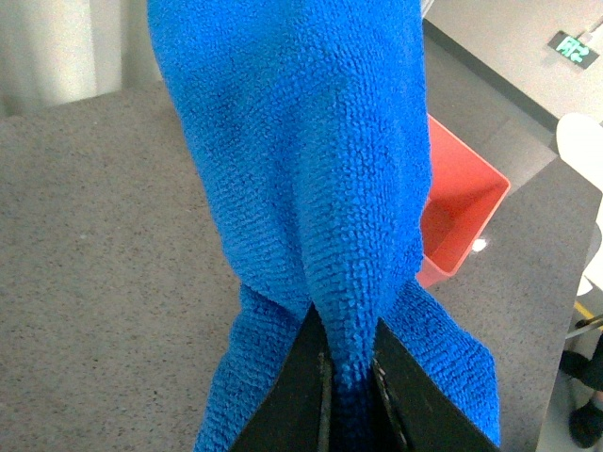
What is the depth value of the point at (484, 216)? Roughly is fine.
50 centimeters
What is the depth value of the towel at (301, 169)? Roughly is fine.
10 centimeters
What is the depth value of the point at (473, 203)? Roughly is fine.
58 centimeters
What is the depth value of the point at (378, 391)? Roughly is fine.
7 centimeters
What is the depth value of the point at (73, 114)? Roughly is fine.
47 centimeters
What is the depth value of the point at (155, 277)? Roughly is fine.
38 centimeters
